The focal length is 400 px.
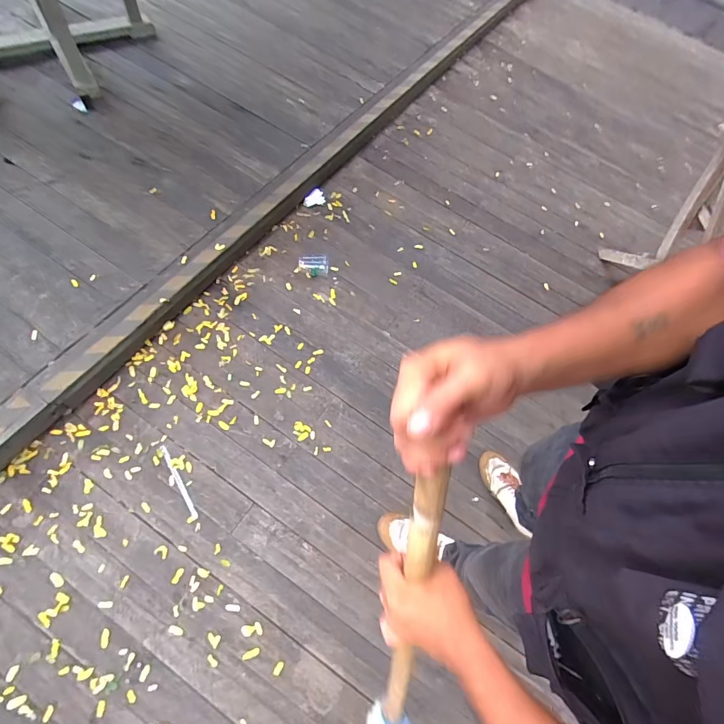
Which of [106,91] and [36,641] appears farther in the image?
[106,91]

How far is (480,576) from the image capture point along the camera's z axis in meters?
0.703

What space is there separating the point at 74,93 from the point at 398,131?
1.376m

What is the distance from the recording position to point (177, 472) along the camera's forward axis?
1169mm

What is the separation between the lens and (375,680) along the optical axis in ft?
3.285

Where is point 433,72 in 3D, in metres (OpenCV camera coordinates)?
(0.367, -1.485, 2.057)

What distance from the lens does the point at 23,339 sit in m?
1.168

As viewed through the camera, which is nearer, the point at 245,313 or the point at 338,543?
the point at 338,543

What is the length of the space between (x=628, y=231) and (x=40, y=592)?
246.7 centimetres

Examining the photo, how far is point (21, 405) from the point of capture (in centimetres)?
109.0

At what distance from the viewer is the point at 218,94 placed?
1723mm

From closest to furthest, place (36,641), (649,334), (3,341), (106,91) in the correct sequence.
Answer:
(649,334) → (36,641) → (3,341) → (106,91)

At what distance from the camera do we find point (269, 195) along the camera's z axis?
149.4cm

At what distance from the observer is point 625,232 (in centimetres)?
181.2

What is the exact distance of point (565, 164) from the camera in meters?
1.917

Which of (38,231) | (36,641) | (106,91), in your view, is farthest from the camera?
(106,91)

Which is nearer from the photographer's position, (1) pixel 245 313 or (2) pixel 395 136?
(1) pixel 245 313

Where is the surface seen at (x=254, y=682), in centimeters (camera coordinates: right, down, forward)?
(-26.3, 78.4, 98.2)

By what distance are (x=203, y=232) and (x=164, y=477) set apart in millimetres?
798

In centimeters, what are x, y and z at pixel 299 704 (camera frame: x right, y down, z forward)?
(-15.2, 82.9, 97.3)

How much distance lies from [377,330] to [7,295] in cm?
115.6

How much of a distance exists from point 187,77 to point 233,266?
98.6 centimetres

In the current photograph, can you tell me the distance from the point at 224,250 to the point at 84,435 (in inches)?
27.95
